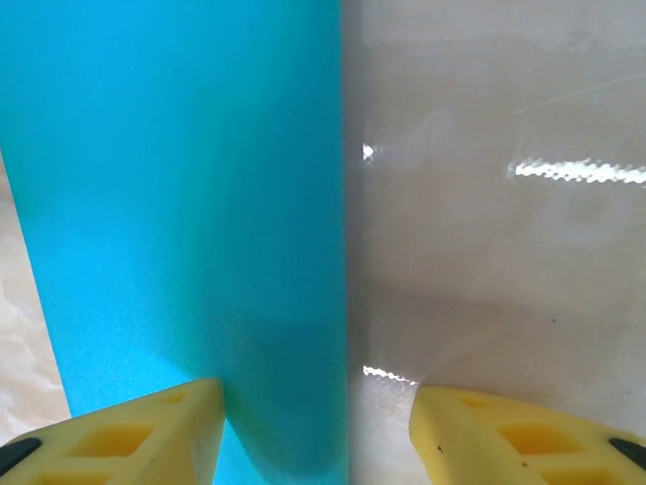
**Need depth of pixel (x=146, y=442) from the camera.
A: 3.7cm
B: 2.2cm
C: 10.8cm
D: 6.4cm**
D: 6.4cm

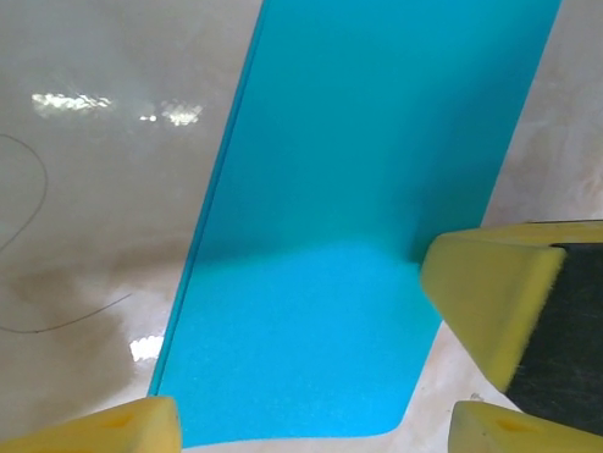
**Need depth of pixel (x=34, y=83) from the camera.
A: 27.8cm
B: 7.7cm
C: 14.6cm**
B: 7.7cm

